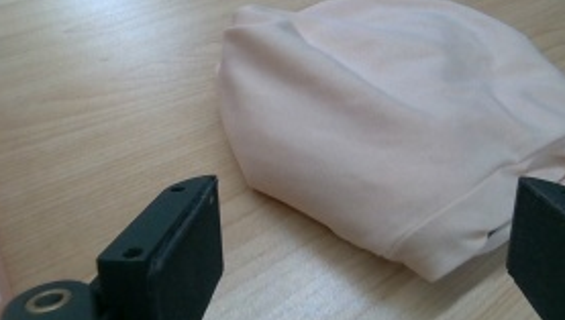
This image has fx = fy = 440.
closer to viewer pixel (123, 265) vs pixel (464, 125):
pixel (123, 265)
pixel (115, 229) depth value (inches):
7
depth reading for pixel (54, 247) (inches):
7
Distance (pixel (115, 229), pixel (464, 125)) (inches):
6
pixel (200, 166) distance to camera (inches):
8
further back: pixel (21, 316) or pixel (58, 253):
pixel (58, 253)
